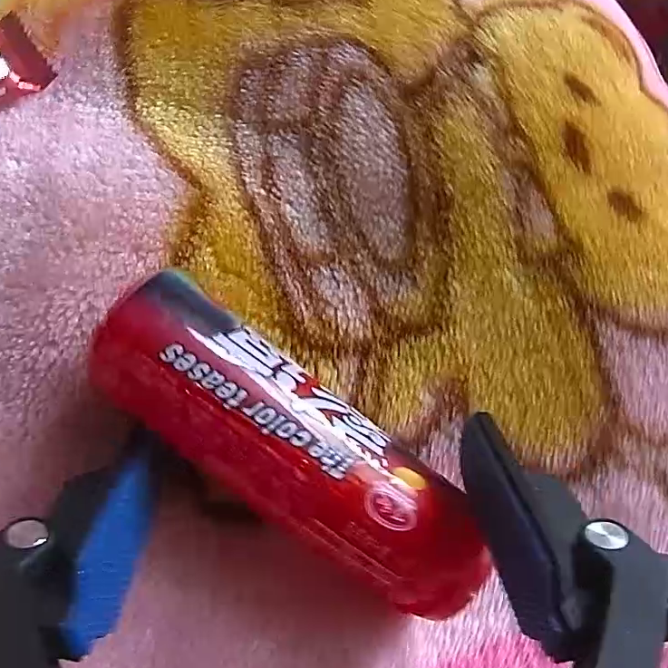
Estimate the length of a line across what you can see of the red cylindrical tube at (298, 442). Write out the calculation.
Physical span ~ 2.2 cm
Edges: (250, 505), (336, 395)
Apparent span = sqrt((336 - 250)**2 + (505 - 395)**2) = 140 px
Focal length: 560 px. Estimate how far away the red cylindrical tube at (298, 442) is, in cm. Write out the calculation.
Distance from the camera = focal length * physical span / apparent span = 560 * 2.2 / 140 = 8.8 cm
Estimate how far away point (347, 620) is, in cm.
8.6
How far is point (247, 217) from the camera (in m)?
0.115
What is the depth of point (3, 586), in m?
0.056
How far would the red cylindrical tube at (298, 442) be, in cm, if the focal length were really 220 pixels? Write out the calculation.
Distance from the camera = focal length * physical span / apparent span = 220 * 2.2 / 140 = 3.5 cm
